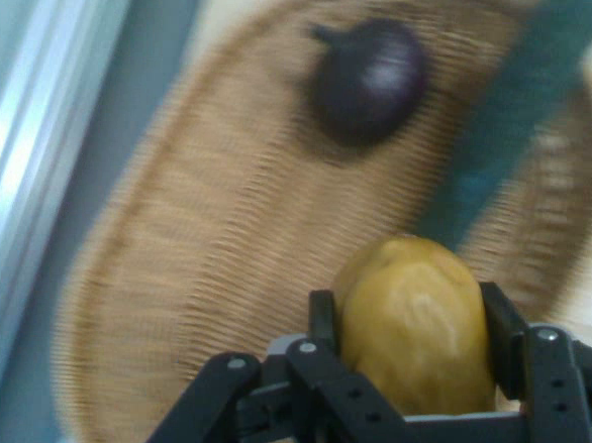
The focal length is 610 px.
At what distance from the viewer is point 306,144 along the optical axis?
0.415 metres

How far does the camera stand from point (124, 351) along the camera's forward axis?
1.302ft

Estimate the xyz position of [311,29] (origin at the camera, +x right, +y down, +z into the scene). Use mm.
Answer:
(10, -124, 396)

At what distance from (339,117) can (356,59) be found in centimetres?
3.5

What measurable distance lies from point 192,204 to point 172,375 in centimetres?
11.5

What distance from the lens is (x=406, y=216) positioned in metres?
0.393

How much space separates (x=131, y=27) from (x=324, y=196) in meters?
0.231

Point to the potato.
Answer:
(414,324)

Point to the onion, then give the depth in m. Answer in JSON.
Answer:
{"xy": [369, 76], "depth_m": 0.355}

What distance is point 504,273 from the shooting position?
0.371m

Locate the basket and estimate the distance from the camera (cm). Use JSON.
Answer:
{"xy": [202, 278], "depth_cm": 41.6}

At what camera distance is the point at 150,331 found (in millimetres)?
406

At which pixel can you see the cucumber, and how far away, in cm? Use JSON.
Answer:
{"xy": [524, 118], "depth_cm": 30.2}

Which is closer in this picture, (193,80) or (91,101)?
(193,80)

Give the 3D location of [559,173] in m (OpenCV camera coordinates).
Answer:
(0.151, -0.028, 0.354)

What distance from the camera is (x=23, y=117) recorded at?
469 mm

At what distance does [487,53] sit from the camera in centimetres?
38.0

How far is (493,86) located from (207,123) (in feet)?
0.608

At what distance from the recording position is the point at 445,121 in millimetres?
393

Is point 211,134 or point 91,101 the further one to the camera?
point 91,101

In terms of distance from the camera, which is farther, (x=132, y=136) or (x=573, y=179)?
(x=132, y=136)
